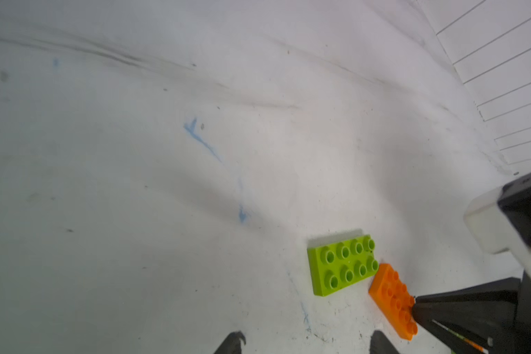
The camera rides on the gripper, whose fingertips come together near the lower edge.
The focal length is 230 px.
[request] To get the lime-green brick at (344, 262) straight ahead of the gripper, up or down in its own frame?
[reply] down
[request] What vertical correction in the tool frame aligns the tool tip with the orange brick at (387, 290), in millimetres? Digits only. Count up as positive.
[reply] -64
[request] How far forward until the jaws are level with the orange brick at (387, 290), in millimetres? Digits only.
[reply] 89
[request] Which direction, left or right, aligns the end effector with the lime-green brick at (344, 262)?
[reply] right
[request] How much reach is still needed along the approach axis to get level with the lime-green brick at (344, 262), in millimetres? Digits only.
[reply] 77
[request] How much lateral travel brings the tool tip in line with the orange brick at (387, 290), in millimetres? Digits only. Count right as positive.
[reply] 83
